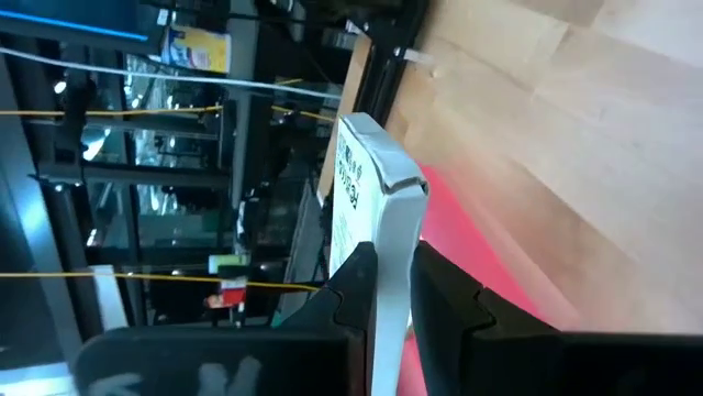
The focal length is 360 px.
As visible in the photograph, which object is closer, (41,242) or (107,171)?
(107,171)

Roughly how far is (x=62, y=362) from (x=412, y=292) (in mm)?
4320

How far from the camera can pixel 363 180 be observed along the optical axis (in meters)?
0.121

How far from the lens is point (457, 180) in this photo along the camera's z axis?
333 millimetres

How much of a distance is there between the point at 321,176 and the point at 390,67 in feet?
1.022

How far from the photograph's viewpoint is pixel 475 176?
12.29 inches

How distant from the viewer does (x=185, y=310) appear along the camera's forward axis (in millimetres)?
4039

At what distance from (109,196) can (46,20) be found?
3150mm

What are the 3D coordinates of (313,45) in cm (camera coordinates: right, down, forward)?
(-8.1, -30.8, 70.0)

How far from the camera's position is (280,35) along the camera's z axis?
674 millimetres

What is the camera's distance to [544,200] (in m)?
0.248

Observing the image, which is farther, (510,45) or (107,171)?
(107,171)

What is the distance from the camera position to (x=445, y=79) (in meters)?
0.354

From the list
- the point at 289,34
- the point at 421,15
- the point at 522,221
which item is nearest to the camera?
the point at 522,221

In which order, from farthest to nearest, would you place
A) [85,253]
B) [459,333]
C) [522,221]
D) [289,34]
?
[85,253]
[289,34]
[522,221]
[459,333]

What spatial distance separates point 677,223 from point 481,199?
5.45 inches

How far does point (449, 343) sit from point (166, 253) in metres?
3.891

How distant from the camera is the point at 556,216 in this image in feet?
0.785

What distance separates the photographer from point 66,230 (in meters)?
2.846

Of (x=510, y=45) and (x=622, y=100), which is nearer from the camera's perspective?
(x=622, y=100)

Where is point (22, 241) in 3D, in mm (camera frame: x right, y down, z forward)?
(-2503, 296, 2656)

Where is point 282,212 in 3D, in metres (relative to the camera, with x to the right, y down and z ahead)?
(-0.758, 0.113, 3.771)

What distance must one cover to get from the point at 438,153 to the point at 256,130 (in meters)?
0.532
